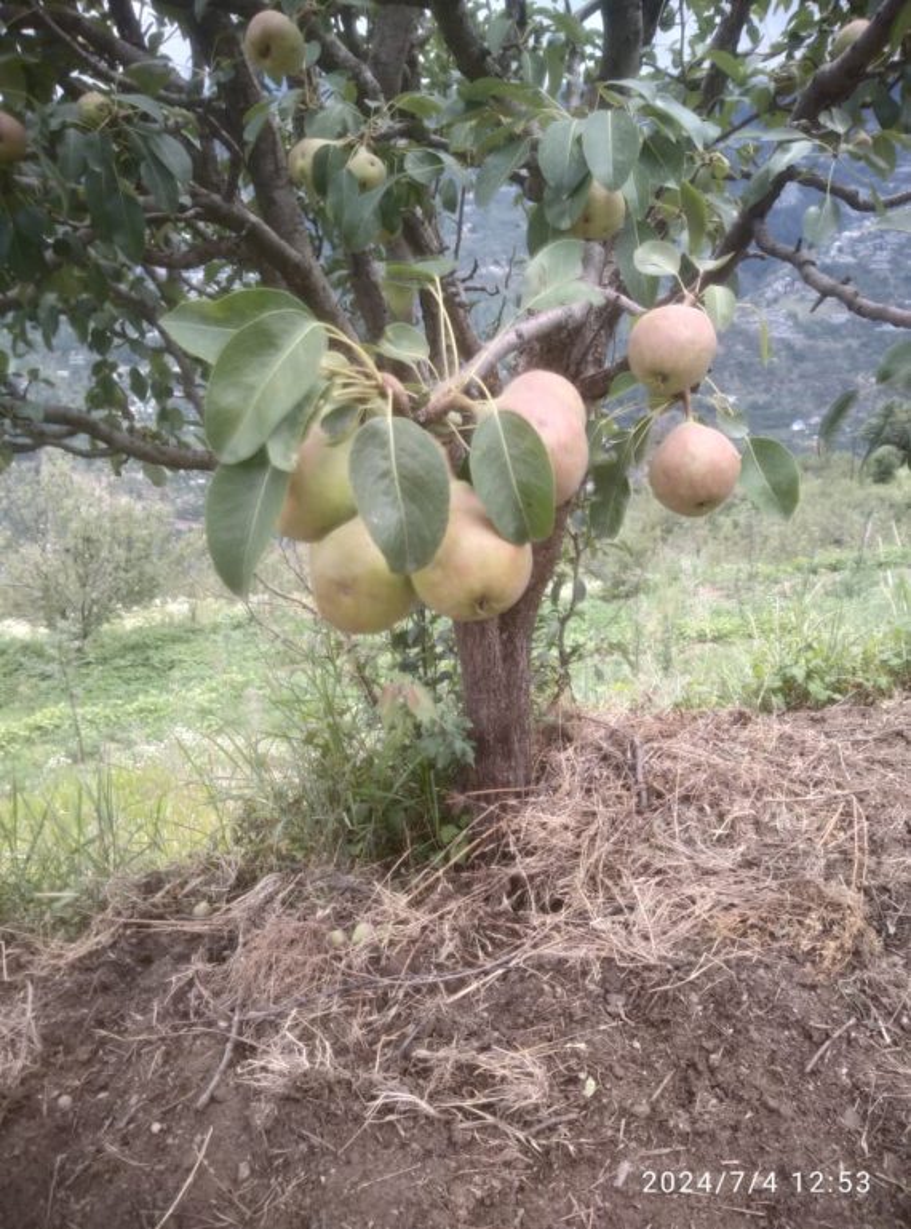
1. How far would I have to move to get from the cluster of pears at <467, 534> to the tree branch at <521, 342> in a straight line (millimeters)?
about 159 millimeters
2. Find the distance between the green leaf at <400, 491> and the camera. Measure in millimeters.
about 581 millimeters
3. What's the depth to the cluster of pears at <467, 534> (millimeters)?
about 635 millimeters
